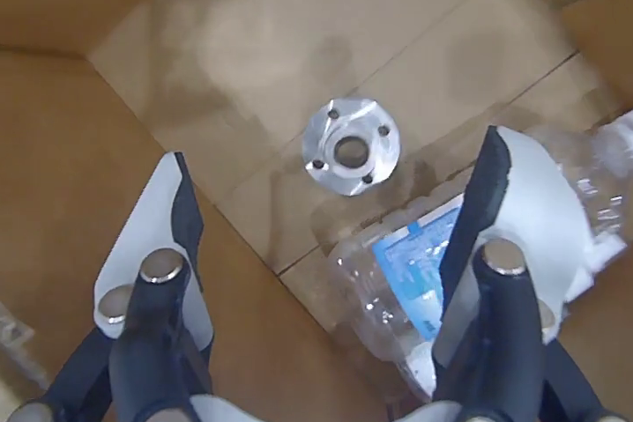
The real width of the round metal flanged bushing at pixel (353, 144) is roughly 0.054 metres.
The range from the camera to the bottle at pixel (388, 264) is 0.196 metres.
